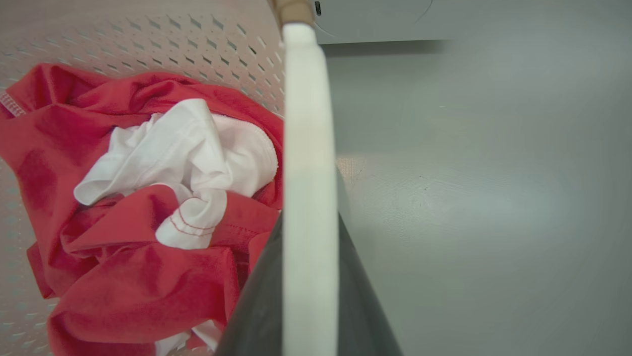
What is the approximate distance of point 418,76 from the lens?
22.9 centimetres

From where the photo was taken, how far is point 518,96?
0.212 m

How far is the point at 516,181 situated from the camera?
20.3 centimetres

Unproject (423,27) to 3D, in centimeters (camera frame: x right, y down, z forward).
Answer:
(9.8, -13.6, 23.1)

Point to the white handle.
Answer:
(307, 123)

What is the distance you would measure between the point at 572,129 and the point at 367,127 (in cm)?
17.4

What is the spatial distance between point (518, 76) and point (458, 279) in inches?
7.19

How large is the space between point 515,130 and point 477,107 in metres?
0.037

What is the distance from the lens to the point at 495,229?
0.199 m

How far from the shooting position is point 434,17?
0.230m

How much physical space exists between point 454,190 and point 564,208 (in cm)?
9.2

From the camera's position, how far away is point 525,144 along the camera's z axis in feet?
0.676

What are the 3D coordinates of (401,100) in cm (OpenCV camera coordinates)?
(7.8, -7.0, 22.9)

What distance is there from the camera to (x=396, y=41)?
23.8 cm

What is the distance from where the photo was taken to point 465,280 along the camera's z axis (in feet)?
0.646
